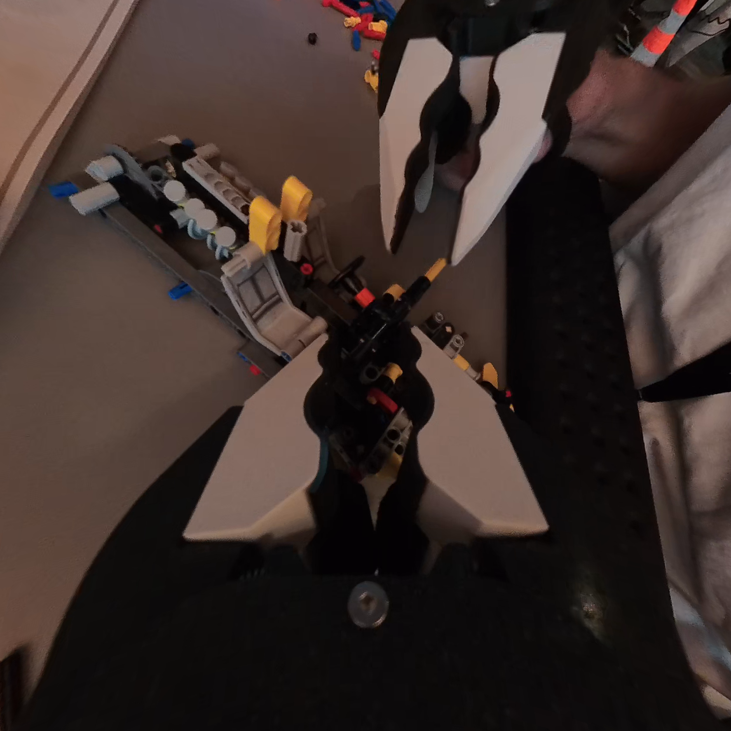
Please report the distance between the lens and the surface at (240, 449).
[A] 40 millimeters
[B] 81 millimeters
B
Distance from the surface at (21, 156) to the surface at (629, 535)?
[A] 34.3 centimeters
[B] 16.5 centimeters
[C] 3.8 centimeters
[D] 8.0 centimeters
A
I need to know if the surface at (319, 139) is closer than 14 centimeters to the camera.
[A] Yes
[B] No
B
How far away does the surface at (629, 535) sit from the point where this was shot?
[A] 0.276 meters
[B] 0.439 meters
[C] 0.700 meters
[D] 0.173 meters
D
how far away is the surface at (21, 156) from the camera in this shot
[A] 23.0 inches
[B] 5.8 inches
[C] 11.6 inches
B
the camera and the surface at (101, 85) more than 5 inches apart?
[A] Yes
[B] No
A
